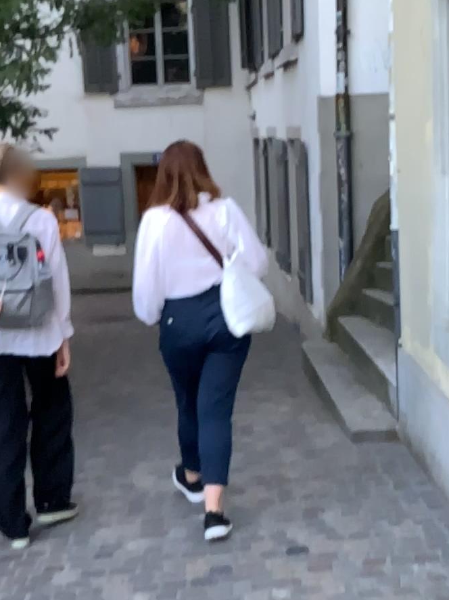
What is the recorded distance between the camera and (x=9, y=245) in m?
4.53

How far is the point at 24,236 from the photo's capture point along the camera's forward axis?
451cm

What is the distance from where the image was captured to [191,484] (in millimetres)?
4881

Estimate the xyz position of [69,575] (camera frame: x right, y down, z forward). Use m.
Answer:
(-0.61, 1.08, 4.28)

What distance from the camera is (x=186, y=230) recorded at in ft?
14.9

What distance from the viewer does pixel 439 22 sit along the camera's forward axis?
470cm

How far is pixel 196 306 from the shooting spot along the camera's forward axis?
4558 millimetres

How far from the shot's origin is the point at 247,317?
14.9ft

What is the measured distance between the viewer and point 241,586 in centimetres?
400

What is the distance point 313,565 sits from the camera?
415 centimetres
